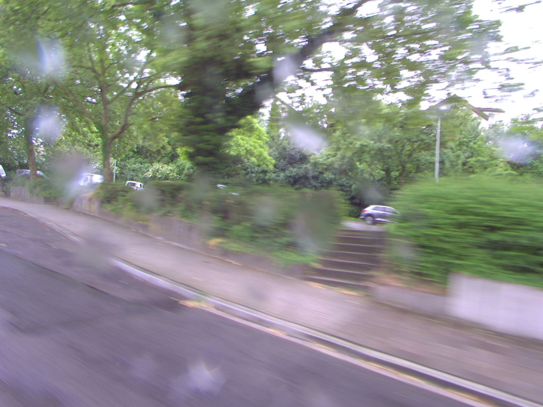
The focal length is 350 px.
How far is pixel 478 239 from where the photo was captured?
17.8ft

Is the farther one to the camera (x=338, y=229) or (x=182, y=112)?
(x=182, y=112)

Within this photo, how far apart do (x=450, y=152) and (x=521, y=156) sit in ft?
70.5

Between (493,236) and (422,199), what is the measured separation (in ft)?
4.04

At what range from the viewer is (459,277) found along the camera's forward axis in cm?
547

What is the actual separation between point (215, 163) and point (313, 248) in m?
4.13

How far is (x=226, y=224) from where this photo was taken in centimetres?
913

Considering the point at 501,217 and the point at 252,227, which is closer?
the point at 501,217

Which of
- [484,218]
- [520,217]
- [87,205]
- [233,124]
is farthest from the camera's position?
[87,205]

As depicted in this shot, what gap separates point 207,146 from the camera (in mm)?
9785

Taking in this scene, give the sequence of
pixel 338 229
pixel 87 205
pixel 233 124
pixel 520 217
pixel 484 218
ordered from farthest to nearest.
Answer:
pixel 87 205 > pixel 233 124 > pixel 338 229 > pixel 484 218 > pixel 520 217

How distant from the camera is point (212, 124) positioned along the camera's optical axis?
1026cm

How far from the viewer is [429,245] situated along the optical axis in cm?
605

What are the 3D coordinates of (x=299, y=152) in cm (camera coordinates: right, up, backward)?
(396, 698, -4940)

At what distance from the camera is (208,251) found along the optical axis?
8.71 metres

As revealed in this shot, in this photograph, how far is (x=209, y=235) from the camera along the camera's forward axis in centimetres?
884

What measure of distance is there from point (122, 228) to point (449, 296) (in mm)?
10501

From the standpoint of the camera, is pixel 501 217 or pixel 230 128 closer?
pixel 501 217

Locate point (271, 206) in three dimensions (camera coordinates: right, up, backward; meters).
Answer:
(0.01, -0.06, -7.84)

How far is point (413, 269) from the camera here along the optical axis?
609cm

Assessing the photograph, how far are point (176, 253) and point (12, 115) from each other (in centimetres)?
2395

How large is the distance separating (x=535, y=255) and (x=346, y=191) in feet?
139

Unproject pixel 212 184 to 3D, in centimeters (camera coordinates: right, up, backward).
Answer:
(-178, 55, -1046)
